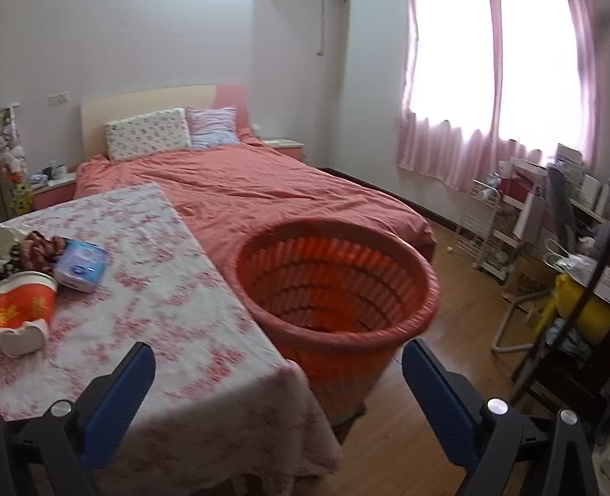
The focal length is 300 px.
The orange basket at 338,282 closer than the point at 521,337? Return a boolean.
true
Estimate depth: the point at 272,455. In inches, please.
10.0
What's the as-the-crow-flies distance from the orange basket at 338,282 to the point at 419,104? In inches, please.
98.0
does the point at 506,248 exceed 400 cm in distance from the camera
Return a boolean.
false
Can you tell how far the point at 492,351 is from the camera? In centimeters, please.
121.1
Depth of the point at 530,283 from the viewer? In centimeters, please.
144.6
